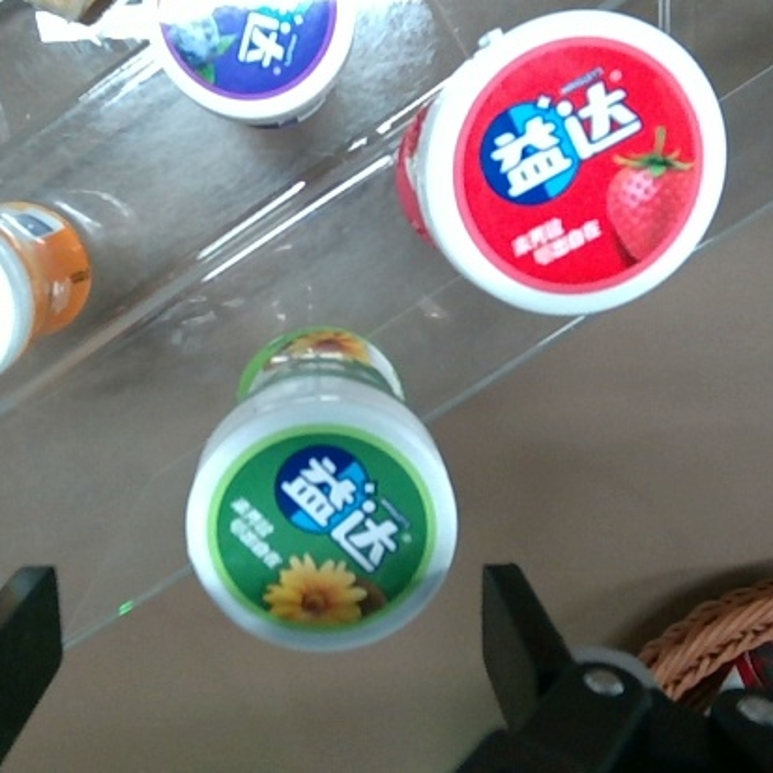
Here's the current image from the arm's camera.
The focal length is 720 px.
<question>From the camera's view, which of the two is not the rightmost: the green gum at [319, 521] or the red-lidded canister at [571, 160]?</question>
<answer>the green gum</answer>
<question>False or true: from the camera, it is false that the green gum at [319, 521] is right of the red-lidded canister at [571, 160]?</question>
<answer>true</answer>
